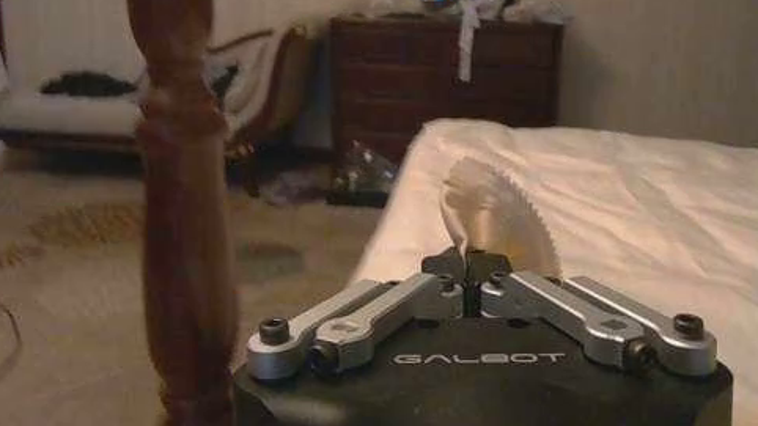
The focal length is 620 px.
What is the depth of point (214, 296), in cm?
65.3
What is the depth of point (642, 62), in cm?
360.9
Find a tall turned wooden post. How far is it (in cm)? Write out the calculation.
Position in the image: (181, 131)
Edge pixels: (143, 115), (218, 110)
Apparent span = sqrt((218 - 143)^2 + (115 - 110)^2) = 75 px
True span: about 7.0 cm
Distance = focal length * true span / apparent span = 620 * 7.0 / 75 = 57.9 cm
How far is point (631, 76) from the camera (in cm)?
362.8
